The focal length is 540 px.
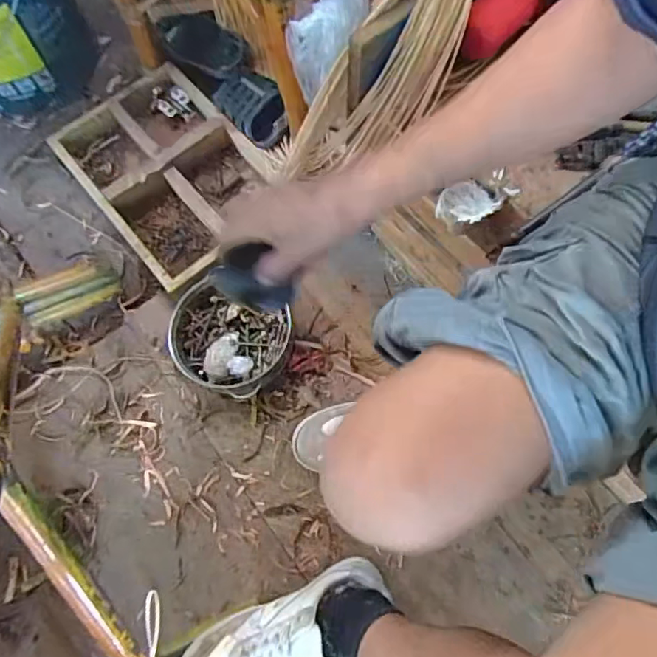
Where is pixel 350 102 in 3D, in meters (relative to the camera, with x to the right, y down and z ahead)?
(0.024, -0.246, 0.583)

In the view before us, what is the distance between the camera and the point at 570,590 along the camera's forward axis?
2.294ft

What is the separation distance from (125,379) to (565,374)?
2.097 feet

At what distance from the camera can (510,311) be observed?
335 millimetres

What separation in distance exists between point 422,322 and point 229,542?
0.50m

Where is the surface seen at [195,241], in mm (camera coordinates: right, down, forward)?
(-211, -139, 857)

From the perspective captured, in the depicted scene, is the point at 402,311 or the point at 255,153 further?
the point at 255,153

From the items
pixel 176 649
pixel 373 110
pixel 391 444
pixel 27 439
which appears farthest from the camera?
pixel 27 439

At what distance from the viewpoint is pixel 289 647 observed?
1.922 ft

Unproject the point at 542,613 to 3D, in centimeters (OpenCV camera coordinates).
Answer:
(27.5, 36.5, 68.9)

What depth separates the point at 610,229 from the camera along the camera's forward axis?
0.36 m

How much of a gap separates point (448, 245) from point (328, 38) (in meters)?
0.27

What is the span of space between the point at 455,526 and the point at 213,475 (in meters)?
0.49

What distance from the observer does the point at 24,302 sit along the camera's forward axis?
765 millimetres

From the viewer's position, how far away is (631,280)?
34.0 centimetres

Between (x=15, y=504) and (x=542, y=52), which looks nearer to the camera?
(x=542, y=52)

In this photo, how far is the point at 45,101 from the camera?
96.2cm

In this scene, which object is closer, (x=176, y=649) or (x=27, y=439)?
(x=176, y=649)

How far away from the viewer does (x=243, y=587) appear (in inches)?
27.49

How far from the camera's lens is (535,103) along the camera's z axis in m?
0.34

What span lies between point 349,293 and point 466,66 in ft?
1.18

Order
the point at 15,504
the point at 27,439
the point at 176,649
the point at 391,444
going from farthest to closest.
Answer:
the point at 27,439, the point at 176,649, the point at 15,504, the point at 391,444

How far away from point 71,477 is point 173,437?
0.14m
